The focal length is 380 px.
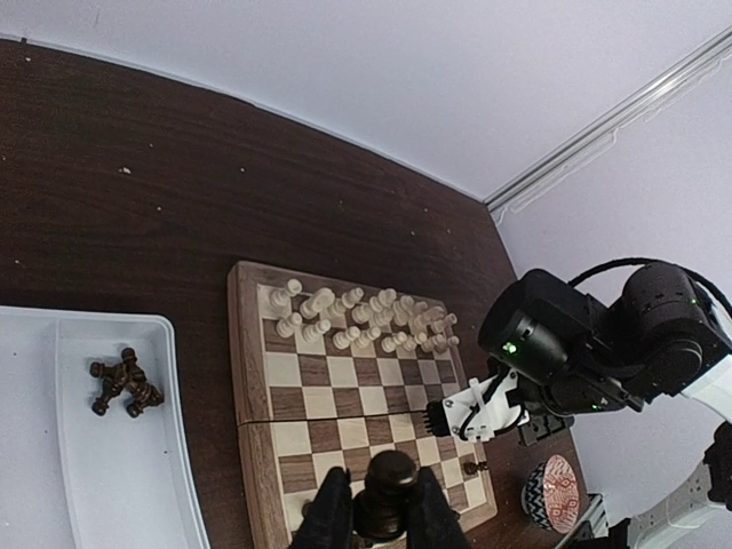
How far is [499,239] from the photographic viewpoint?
82.6 centimetres

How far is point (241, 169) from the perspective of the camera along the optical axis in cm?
41.4

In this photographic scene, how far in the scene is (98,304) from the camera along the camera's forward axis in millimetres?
247

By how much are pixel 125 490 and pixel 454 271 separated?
0.544m

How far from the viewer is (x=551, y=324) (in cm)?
23.3

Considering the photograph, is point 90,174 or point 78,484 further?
point 90,174

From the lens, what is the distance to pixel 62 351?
0.210m

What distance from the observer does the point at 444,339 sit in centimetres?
43.9

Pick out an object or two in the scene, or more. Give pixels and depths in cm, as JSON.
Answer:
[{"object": "board", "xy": [343, 400], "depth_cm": 33.4}, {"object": "tray", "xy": [70, 479], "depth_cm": 17.6}]

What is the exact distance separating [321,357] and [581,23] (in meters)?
0.654

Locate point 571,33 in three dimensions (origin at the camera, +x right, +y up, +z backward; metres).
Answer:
(0.329, 0.425, -0.499)

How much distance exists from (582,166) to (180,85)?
0.810 meters

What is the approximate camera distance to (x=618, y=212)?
700mm

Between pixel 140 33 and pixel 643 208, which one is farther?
pixel 643 208

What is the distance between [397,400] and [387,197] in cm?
33.3

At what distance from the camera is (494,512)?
388 millimetres

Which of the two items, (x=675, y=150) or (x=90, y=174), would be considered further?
(x=675, y=150)

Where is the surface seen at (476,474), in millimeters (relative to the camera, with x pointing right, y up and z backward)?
(115, -217, -398)
